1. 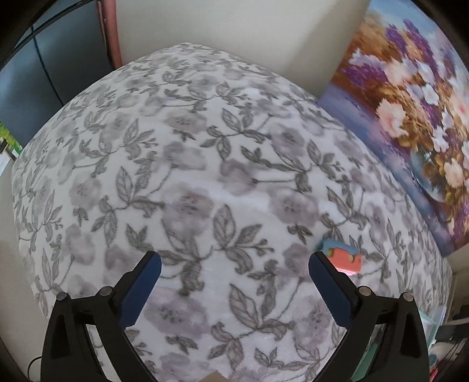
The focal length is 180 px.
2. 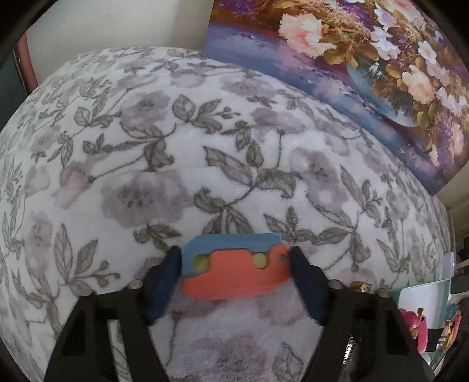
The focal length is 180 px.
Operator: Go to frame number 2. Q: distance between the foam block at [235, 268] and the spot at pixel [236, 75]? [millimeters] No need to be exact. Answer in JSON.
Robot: {"result_mm": 254}
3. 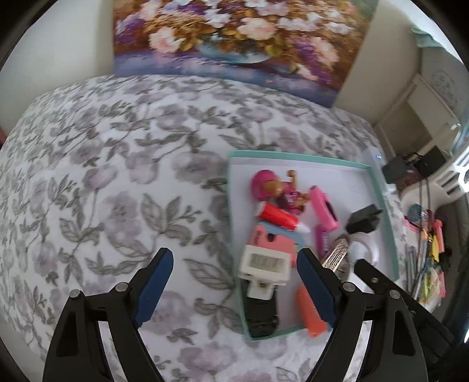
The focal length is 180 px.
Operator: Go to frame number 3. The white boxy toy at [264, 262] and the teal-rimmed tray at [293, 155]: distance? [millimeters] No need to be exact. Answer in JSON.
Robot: {"result_mm": 160}
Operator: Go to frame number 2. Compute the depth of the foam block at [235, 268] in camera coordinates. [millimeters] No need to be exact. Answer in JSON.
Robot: {"result_mm": 102}
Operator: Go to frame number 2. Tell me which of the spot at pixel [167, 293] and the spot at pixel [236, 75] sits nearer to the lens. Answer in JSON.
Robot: {"result": "spot at pixel [167, 293]"}
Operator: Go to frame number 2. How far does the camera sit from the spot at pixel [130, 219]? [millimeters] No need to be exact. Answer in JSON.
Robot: {"result_mm": 122}
